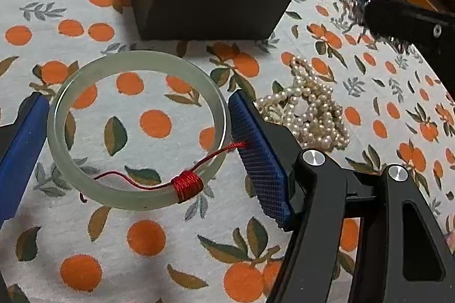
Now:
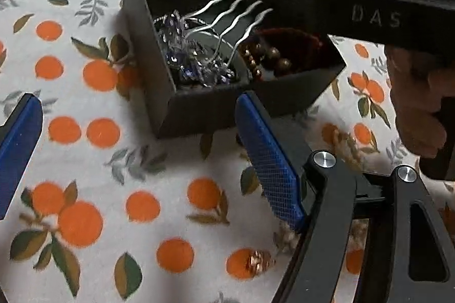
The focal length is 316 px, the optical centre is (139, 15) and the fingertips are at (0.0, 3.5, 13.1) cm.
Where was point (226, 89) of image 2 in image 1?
out of view
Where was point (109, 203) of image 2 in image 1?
[103, 78]
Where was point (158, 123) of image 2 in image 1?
[145, 21]
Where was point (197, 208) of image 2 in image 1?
[174, 90]
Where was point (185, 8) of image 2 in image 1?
out of view
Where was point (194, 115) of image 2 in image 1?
[172, 14]
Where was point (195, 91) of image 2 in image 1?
out of view
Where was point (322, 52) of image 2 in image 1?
out of view
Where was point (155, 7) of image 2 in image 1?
out of view
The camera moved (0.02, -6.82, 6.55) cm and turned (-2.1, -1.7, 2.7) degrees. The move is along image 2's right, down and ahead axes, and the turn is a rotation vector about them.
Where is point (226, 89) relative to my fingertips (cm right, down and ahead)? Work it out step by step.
In image 1: out of view, so can't triangulate
Estimated depth ≈ 15.6 cm
Right of the camera ≈ 4.5 cm
Down from the camera ≈ 3.8 cm
Offset = (right, down, depth) − fingertips = (4.5, 3.8, 15.6) − (0.0, 3.5, 13.1) = (4.5, 0.3, 2.5) cm
Would the fingertips close on that exact spot? no
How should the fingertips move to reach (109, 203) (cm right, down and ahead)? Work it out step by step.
In image 1: (103, 78)
Lens distortion: too large to triangulate
Estimated depth ≈ 15.4 cm
Right of the camera ≈ -1.7 cm
Down from the camera ≈ 10.5 cm
Offset = (right, down, depth) − fingertips = (-1.7, 10.5, 15.4) − (0.0, 3.5, 13.1) = (-1.7, 7.0, 2.3) cm
Would the fingertips close on that exact spot? no
